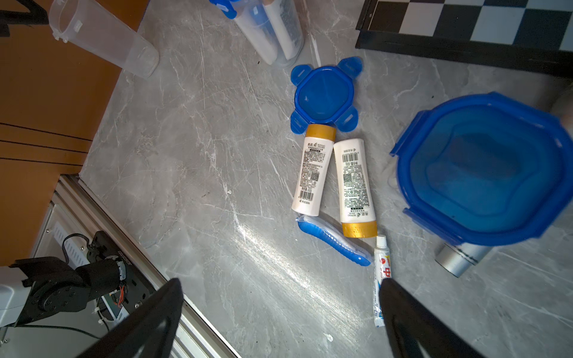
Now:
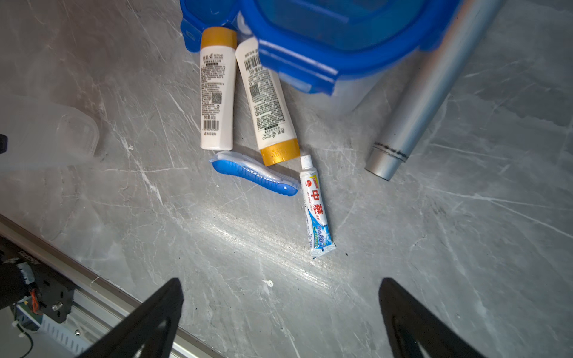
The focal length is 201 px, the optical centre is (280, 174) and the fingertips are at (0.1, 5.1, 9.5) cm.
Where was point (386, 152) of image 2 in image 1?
[459, 254]
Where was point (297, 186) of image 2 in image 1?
[370, 258]
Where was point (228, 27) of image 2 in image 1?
[331, 125]
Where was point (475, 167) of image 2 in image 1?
[543, 283]
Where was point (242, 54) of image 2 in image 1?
[342, 149]
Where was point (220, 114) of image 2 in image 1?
[315, 189]
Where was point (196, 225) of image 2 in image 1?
[271, 268]
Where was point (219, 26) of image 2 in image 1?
[324, 124]
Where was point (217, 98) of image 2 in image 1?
[315, 176]
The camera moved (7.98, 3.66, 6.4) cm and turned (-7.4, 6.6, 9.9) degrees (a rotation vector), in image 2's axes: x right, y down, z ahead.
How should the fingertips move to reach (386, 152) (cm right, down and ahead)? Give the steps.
In image 1: (459, 254)
Lens distortion: small, but non-square pixels can throw off triangulation
Estimated depth ≈ 18.1 cm
Right of the camera ≈ 9.6 cm
Down from the camera ≈ -1.8 cm
Offset = (right, down, depth) - fingertips = (9.6, -1.8, 18.1) - (0.1, 5.1, 9.5) = (9.5, -6.9, 8.6) cm
Between the fingers? no
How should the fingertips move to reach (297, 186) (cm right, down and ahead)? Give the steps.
In image 1: (370, 258)
Lens distortion: small
Without the rotation = (370, 258) rotated by (7.4, -6.6, -9.9) degrees = (350, 213)
Shift in x = 350 - 297 = 53 px
Pixels from centre = 350 - 280 = 70 px
Depth = (focal length * move right - pixels from centre * move ahead) / shift = (201 * 7.98 - 70 * 6.4) / 53 = (1603.98 - 448) / 53 = 1155.98 / 53 = 21.8 cm
Right of the camera = (x - centre x) * depth / focal length = (297 - 280) * 21.8 / 201 = 1.8 cm
Down from the camera = (y - centre y) * depth / focal length = (186 - 174) * 21.8 / 201 = 1.3 cm
Offset = (right, down, depth) - fingertips = (1.8, 1.3, 21.8) - (0.1, 5.1, 9.5) = (1.7, -3.8, 12.3) cm
Between the fingers? no
